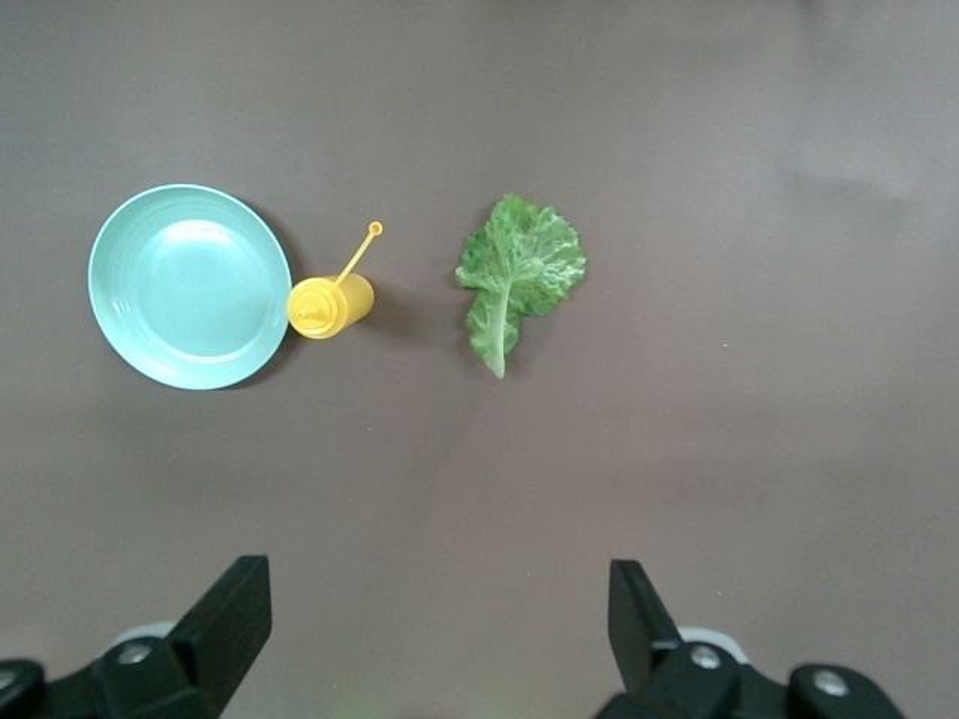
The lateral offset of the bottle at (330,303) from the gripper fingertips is 4.0 inches to the left.
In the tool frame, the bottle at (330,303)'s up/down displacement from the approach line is 2.8 inches up.
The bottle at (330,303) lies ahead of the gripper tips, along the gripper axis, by 11.3 inches.
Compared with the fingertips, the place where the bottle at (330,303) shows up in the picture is higher.
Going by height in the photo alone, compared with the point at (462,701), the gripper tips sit higher.
